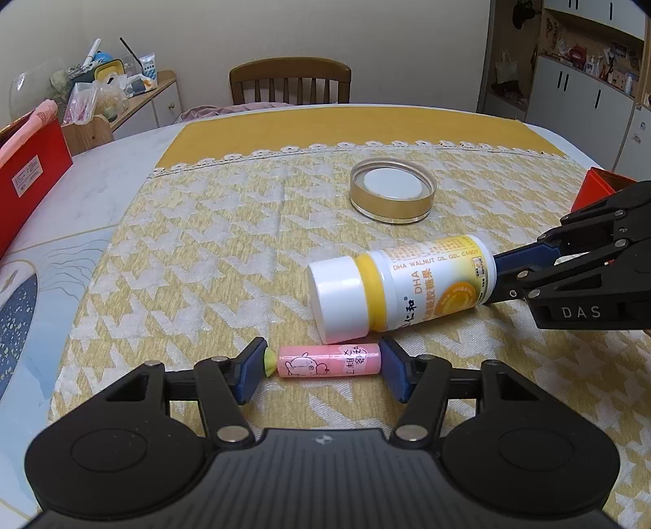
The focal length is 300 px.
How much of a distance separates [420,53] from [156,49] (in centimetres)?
101.7

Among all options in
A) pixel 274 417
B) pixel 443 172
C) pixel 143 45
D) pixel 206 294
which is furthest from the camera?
pixel 143 45

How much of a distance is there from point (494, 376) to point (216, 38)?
120.2 centimetres

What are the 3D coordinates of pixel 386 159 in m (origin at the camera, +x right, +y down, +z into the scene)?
(0.062, -0.108, 0.278)

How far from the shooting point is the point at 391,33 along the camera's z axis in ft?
2.901

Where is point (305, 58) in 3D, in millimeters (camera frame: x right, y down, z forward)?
(-58, -717, 846)

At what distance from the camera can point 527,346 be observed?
0.162m

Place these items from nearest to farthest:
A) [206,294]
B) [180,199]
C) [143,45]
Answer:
[206,294], [180,199], [143,45]

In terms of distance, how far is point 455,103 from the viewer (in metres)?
1.128

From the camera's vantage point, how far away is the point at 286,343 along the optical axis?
6.74 inches

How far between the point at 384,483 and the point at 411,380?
6.0 cm

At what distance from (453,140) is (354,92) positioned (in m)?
0.852

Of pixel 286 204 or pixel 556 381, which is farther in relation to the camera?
pixel 286 204

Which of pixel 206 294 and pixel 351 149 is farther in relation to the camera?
pixel 351 149

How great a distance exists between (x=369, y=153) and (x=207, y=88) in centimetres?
94.3

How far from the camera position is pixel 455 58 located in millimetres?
970

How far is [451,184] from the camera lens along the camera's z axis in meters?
0.293

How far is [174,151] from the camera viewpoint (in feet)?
1.210

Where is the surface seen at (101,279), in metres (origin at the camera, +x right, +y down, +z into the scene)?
(-0.185, 0.007, 0.206)

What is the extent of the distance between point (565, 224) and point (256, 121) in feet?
1.417

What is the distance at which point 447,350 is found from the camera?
0.164 m

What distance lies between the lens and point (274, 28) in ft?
2.686

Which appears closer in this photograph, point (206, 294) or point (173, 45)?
point (206, 294)
